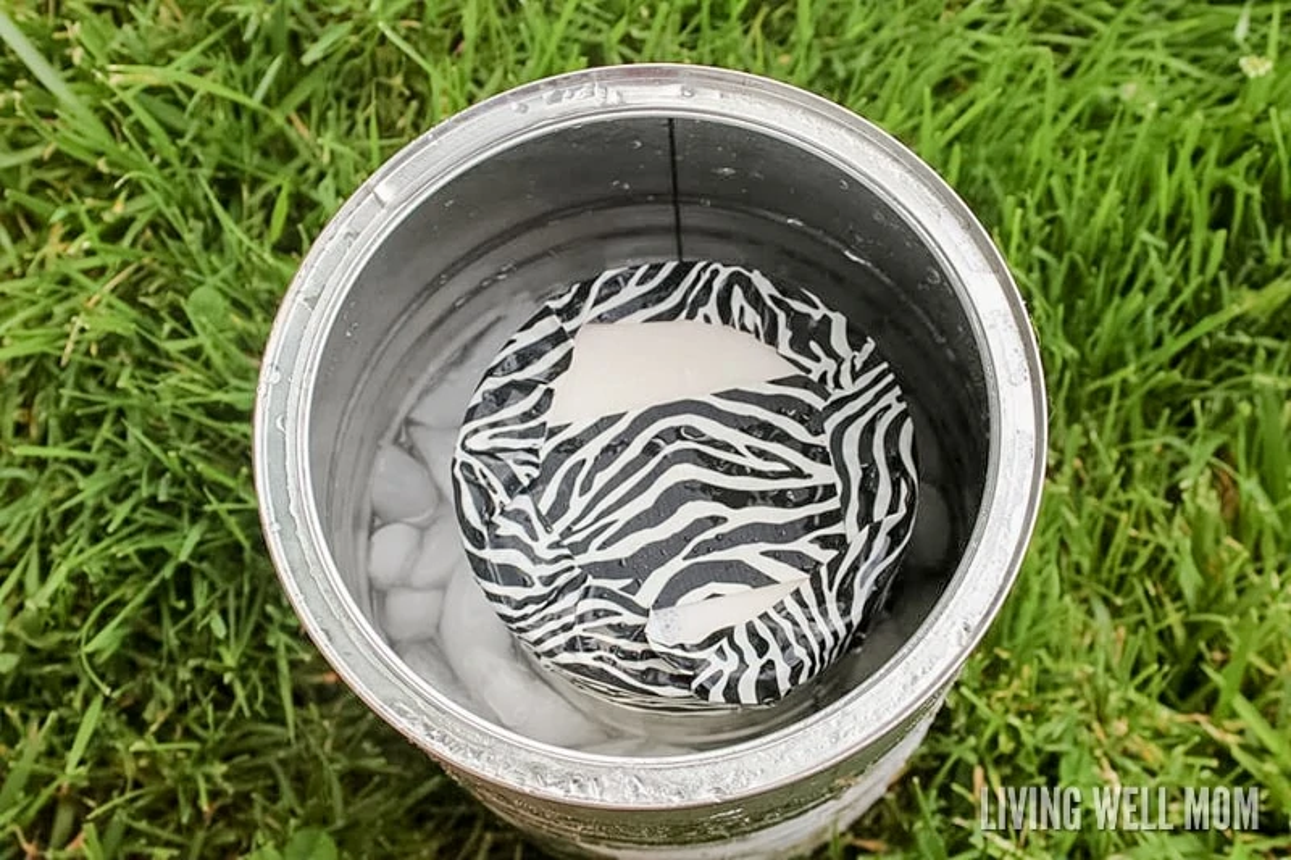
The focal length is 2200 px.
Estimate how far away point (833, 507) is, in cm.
49.7
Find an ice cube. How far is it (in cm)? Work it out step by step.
Location: (530, 702)
Edge pixels: (473, 665), (594, 743)
Size in pixels = √((594 − 473)² + (743 − 665)²) = 144 px
Physical size ≈ 3.4 cm
Distance from the camera = focal length × physical size / size in pixels = 2200 × 3.4 / 144 = 51.9 cm
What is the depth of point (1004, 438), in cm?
43.5
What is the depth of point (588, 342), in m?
0.52
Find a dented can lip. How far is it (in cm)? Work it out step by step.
Location: (751, 755)
Edge pixels: (260, 484), (1041, 400)
Size in pixels = √((1041 − 260)² + (484 − 400)²) = 786 px
Physical size ≈ 15.7 cm
Distance from the camera = focal length × physical size / size in pixels = 2200 × 15.7 / 786 = 43.9 cm
